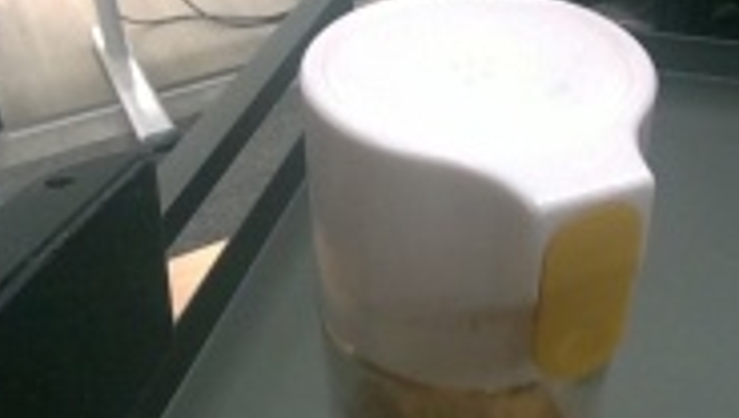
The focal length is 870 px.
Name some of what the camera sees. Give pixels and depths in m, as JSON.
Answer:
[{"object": "jar", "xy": [479, 295], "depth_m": 0.126}]

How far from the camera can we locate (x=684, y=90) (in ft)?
1.17

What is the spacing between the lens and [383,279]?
135 mm

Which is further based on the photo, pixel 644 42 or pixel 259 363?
pixel 644 42

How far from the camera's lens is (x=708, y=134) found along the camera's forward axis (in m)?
0.33

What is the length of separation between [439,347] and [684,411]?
0.12 m

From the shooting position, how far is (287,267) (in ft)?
0.94

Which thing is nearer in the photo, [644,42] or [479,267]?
[479,267]

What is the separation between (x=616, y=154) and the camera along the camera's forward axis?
11.4cm

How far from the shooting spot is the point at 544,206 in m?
0.11

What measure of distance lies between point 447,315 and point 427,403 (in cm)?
2.4

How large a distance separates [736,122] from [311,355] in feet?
0.65

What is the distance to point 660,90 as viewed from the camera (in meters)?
0.36

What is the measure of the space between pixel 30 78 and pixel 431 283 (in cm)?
205.0

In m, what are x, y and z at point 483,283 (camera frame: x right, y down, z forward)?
(0.017, 0.010, 0.124)

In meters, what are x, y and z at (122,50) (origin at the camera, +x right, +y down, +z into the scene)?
(-0.544, -0.357, 1.999)

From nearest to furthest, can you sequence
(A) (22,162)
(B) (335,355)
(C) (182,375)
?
(B) (335,355), (C) (182,375), (A) (22,162)

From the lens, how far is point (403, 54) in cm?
13.8
